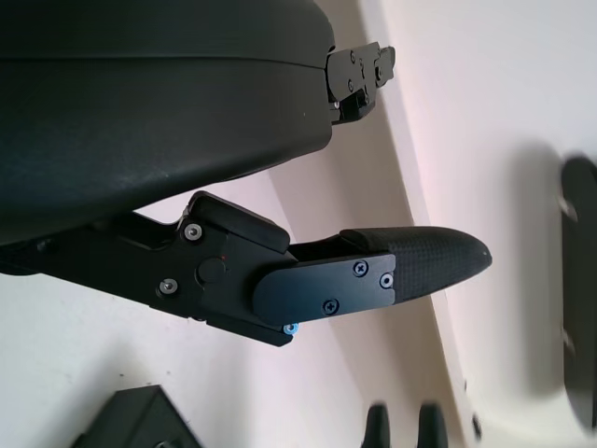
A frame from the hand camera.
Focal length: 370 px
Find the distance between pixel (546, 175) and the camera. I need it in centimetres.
49.7 centimetres
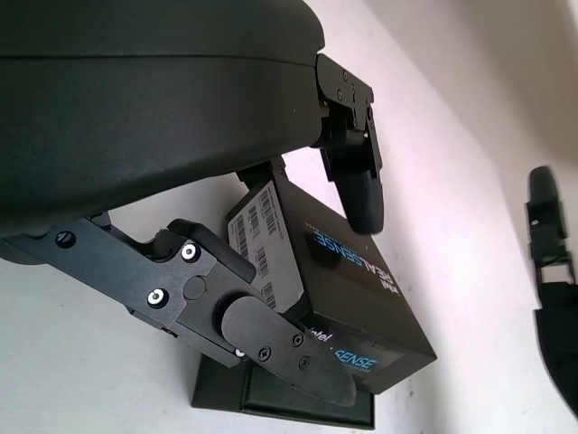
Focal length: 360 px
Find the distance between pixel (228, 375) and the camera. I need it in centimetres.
15.6 centimetres
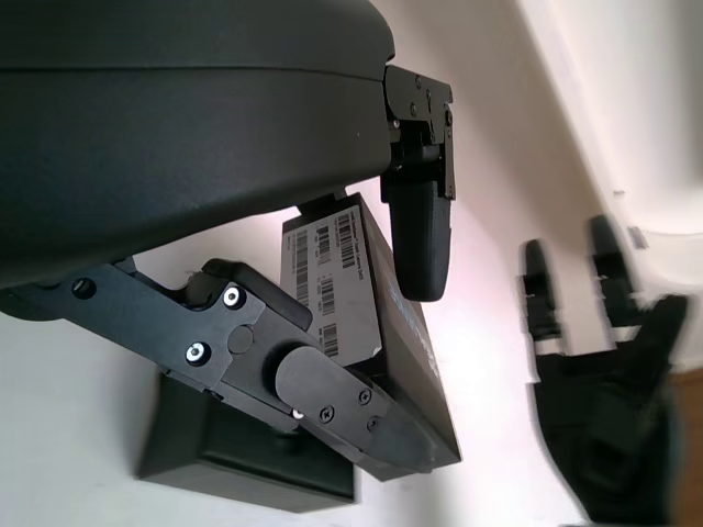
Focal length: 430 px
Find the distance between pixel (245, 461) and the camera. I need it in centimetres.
16.0 centimetres
